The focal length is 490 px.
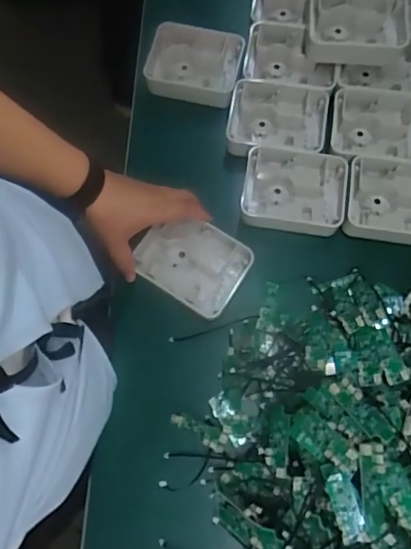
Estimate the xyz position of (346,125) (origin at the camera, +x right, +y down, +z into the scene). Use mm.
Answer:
(186, -198, 631)

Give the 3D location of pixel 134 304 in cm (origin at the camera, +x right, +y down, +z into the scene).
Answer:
(-8.6, 3.6, 60.1)

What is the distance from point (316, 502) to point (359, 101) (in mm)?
476

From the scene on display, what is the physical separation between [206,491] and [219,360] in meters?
0.141

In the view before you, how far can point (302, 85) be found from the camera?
0.629 meters

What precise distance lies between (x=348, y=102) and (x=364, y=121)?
0.108 ft

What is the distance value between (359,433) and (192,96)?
18.23 inches

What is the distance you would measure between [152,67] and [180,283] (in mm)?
302

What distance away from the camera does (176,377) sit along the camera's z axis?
1.936 ft

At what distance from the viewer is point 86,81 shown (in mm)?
1625

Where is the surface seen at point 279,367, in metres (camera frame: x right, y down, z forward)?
(0.084, 0.105, 0.560)

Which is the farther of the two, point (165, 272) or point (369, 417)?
point (165, 272)

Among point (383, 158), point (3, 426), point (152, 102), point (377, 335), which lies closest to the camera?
point (3, 426)

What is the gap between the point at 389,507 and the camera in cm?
45.8

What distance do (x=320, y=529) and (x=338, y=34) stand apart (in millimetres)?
576

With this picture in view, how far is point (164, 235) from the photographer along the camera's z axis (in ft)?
1.939

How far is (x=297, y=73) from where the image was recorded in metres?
0.650

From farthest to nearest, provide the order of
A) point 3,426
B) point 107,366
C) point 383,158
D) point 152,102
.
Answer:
point 152,102 > point 383,158 > point 107,366 > point 3,426

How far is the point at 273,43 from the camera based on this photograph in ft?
2.138

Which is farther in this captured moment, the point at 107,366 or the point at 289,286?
the point at 289,286

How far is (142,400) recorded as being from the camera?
0.591 metres

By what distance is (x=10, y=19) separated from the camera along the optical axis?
147.1cm
